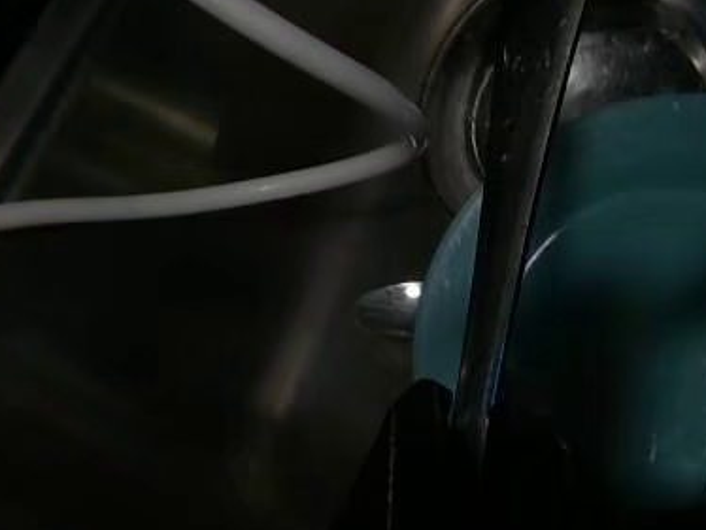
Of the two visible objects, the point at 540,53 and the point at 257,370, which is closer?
the point at 540,53

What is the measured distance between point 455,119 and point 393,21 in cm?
9.4

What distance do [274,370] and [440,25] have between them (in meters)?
0.222

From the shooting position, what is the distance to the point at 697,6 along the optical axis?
0.337 m

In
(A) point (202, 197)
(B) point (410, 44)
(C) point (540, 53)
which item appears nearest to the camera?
(C) point (540, 53)

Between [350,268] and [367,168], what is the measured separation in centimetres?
12.3

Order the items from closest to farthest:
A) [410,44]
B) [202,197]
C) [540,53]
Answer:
[540,53], [202,197], [410,44]

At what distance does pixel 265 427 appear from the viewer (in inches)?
14.92

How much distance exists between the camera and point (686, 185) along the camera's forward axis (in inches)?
10.43

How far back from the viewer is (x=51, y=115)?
1.067 feet

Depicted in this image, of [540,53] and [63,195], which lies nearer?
[540,53]

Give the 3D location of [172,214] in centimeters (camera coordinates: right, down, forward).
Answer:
(-7.1, -2.0, 31.5)

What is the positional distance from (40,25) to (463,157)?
188mm

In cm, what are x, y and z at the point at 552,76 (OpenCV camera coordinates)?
(2.3, -2.2, 8.9)

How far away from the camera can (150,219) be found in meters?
0.338

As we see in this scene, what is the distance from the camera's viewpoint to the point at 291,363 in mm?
395

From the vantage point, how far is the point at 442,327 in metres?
0.302

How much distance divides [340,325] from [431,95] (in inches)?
4.90

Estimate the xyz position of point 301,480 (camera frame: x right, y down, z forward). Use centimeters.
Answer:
(-2.5, 10.3, 36.7)

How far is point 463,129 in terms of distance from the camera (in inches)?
14.56

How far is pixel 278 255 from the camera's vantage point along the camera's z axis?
15.17 inches

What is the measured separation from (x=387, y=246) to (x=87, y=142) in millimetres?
146

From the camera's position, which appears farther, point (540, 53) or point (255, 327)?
point (255, 327)
